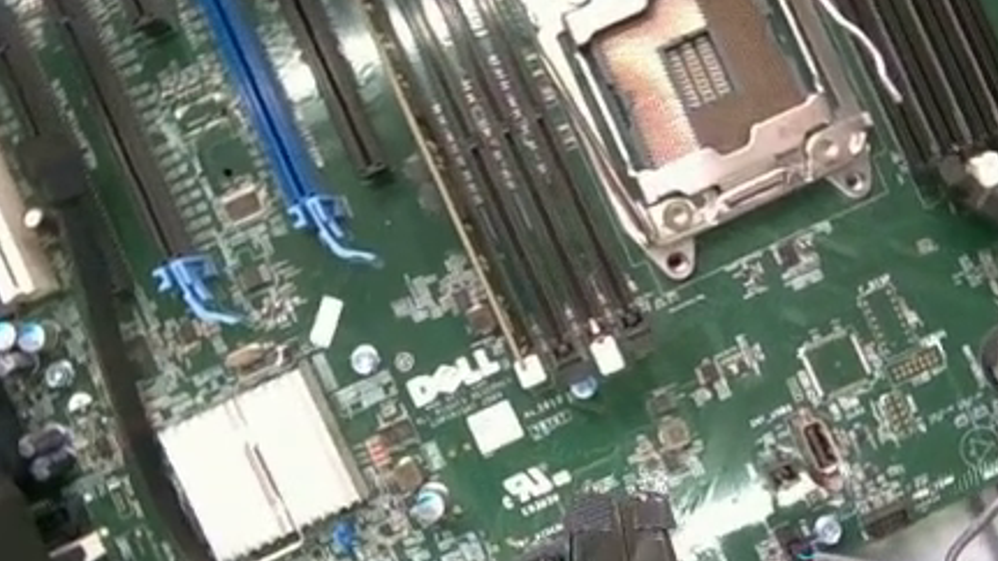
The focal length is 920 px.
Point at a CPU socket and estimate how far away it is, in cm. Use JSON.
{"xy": [691, 52], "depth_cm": 26.0}
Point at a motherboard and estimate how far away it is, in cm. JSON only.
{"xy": [505, 68], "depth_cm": 25.8}
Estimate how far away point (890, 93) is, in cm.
23.7
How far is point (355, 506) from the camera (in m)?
0.256
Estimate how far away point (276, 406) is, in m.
0.252
